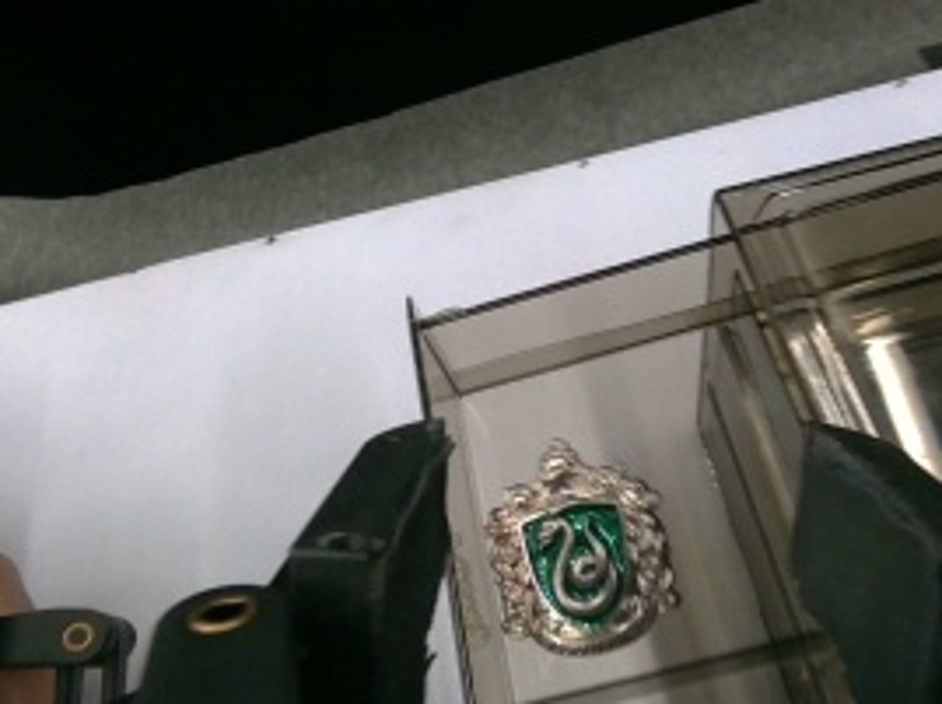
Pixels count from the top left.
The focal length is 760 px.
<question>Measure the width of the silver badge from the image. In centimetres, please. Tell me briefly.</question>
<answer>Something like 3.3 centimetres.</answer>
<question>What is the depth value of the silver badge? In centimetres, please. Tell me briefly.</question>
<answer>About 14.4 centimetres.</answer>
